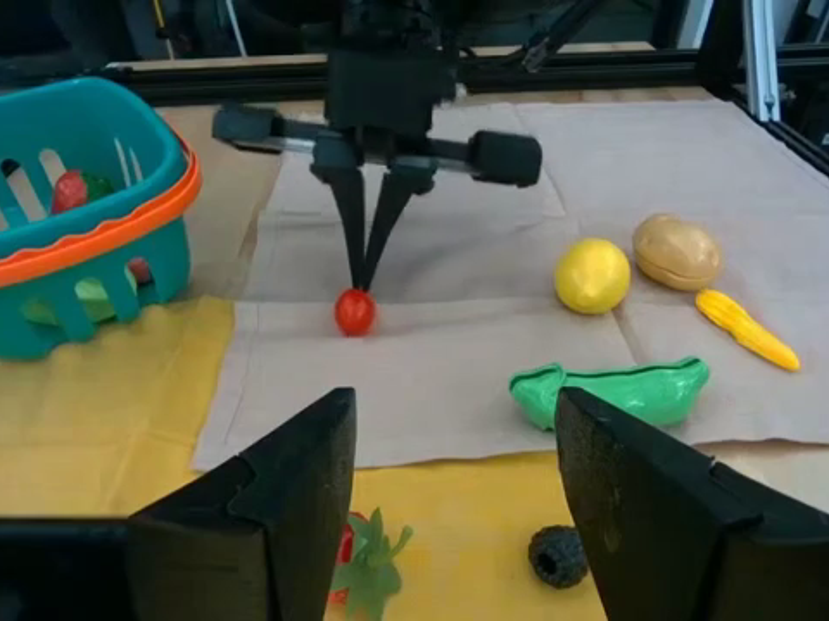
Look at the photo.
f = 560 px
With focus locked on the green leafy toy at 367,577, does the red cherry at 356,307 sit behind the focus or in front of the focus? Return JSON. Answer: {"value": "behind the focus"}
Does the green leafy toy fail to be farther from the lens than the red cherry at 356,307? Return JSON. Answer: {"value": "yes"}
Within the frame, could more equal-width items be lined up side by side to the right of the beige cloth at 828,275 than to its left? Return JSON. Answer: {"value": "no"}
